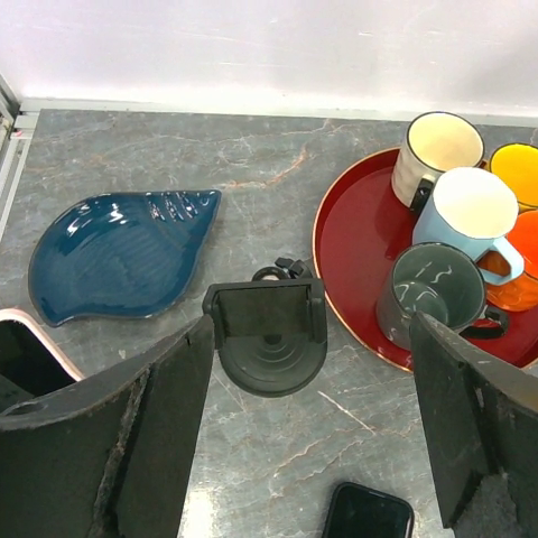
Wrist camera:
> Which direction, right or left, in the camera's frame, would you tell someone to slide the phone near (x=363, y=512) so it sits level with the gripper side to side?
left
> After a horizontal flip of this frame, like a selfie preview, where would the blue leaf dish near (x=117, y=257) appear: right or left?
right
